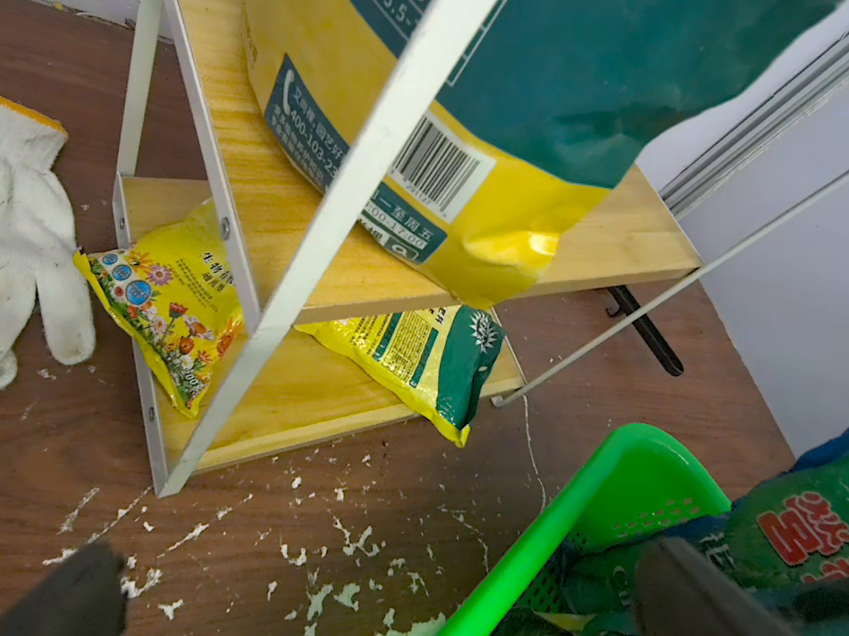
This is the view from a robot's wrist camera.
Would translating the gripper in the image's +x direction increase its horizontal distance from the yellow bag at pixel (164, 284)?
yes
Assess: does a 10 cm forward motion of the gripper take the fingertips past the yellow bag at pixel (164, 284)?
no
